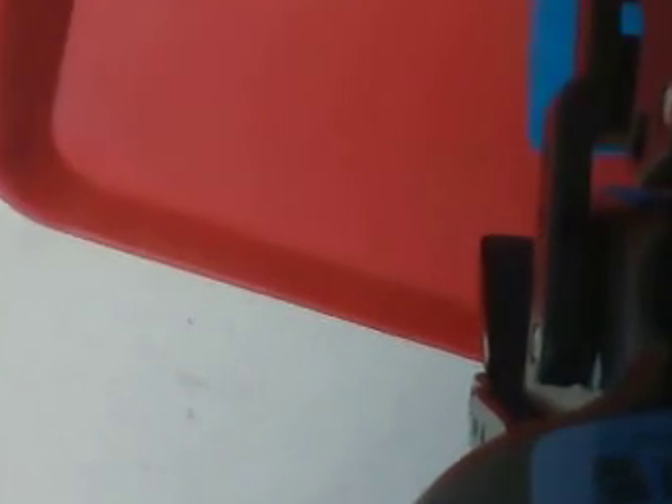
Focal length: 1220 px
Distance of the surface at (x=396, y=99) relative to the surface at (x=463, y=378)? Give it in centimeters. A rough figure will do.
Somewhere around 11 cm.

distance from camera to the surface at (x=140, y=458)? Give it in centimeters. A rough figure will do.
45 cm or so.

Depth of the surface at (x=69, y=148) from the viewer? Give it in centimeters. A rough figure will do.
The surface at (x=69, y=148) sits about 36 cm away.

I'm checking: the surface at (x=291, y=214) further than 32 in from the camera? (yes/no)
No

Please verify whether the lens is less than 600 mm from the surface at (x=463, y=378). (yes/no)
Yes

